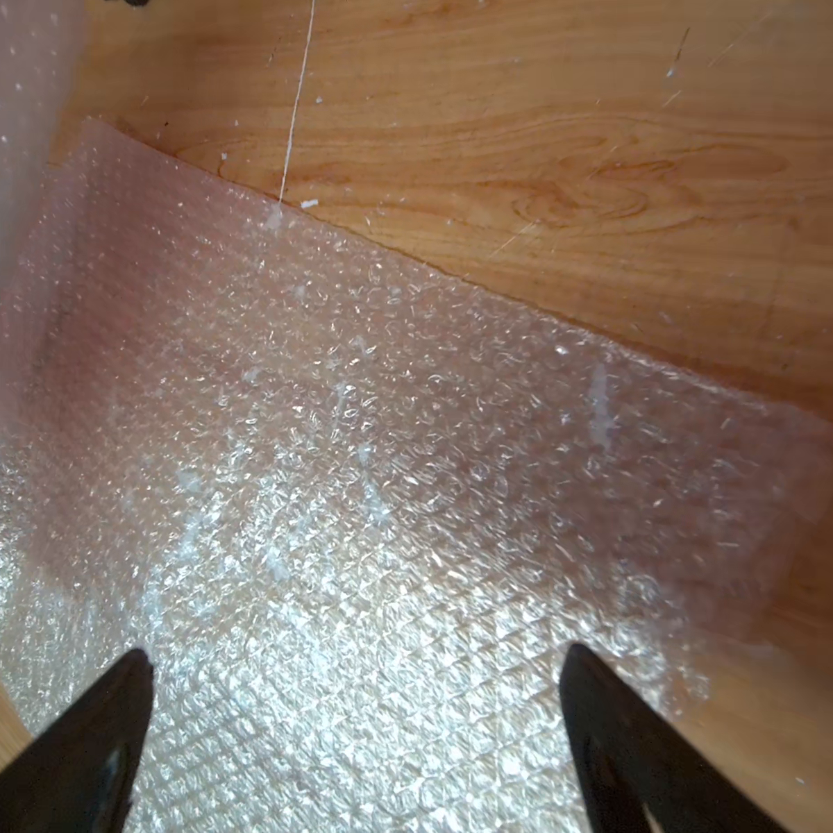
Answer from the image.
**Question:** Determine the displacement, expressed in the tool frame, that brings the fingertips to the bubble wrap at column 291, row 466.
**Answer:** left 32 mm / down 30 mm / forward 116 mm

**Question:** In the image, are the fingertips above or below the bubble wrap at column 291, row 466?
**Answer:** below

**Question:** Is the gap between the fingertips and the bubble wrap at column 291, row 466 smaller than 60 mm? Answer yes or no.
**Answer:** no

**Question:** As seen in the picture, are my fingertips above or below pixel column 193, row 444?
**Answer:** below

